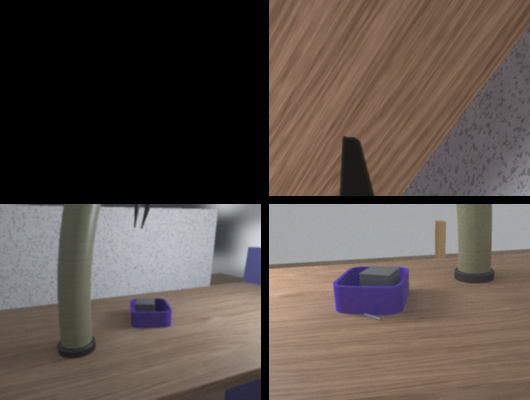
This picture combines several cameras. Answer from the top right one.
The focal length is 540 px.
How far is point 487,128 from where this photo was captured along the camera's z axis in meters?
0.96

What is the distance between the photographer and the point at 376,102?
45.8 cm

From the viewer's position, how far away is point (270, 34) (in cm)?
40.7

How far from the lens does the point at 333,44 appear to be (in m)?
0.42

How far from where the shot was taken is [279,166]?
0.47 metres
